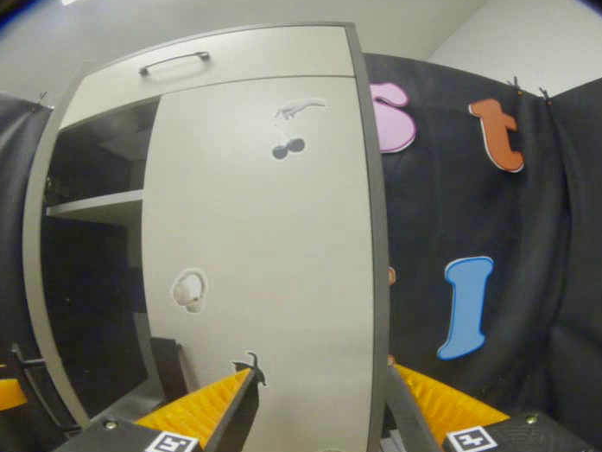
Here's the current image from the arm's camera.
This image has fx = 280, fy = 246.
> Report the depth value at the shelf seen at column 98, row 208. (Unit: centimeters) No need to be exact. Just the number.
34
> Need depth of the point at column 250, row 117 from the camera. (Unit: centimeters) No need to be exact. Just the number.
29
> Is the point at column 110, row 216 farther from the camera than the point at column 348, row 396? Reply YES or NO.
YES
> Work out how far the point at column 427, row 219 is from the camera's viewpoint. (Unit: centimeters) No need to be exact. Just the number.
58
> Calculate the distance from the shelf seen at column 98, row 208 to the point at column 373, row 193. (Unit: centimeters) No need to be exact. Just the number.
38
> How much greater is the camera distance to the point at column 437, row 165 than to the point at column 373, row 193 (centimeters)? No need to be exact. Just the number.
31
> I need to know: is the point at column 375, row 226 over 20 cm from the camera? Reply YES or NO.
YES
